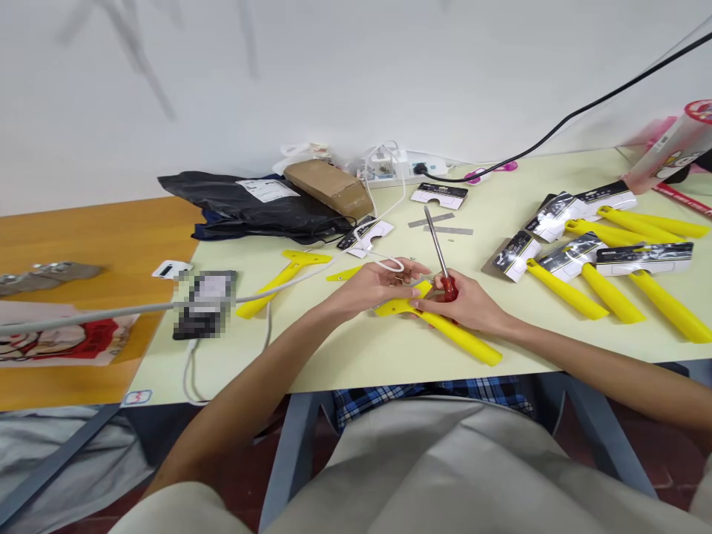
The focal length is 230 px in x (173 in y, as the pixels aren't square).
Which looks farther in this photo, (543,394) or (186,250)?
(186,250)

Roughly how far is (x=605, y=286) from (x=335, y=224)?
49.7cm

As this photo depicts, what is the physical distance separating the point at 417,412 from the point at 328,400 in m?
0.209

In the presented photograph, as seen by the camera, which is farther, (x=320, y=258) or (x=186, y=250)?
(x=186, y=250)

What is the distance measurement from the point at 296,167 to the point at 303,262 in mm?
253

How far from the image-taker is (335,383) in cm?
37.7

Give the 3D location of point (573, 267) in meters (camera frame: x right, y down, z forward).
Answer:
(0.355, 0.001, 0.313)

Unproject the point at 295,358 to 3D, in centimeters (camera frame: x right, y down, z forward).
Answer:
(-7.2, 15.3, 32.7)

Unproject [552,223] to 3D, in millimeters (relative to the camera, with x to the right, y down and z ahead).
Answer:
(352, -106, 350)

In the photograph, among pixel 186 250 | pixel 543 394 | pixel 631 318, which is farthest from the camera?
pixel 186 250

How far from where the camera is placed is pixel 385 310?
14.01 inches

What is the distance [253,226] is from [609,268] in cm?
57.9

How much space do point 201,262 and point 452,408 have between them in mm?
633

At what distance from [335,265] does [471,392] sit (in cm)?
42.6

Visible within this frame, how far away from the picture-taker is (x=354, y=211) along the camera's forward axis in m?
0.504

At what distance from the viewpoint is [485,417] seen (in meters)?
0.353

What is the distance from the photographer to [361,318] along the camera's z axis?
0.400 metres

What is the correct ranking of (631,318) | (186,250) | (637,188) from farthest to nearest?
(186,250)
(637,188)
(631,318)

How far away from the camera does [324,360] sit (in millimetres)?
393

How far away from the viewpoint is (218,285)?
21.94 inches

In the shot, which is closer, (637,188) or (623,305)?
(623,305)

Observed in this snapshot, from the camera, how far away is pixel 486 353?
28.9cm

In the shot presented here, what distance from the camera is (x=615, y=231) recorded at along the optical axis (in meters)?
0.319
